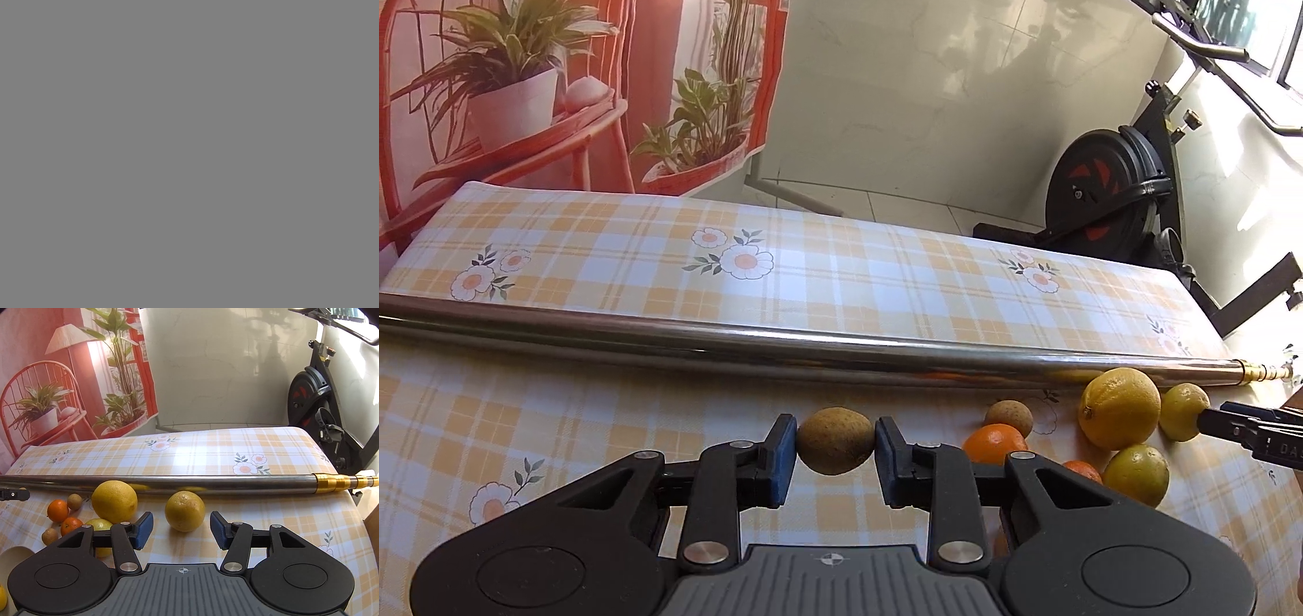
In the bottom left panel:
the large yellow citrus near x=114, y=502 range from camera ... 19.7 cm.
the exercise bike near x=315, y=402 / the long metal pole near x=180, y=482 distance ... 89.6 cm.
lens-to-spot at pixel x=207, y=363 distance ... 103.8 cm.
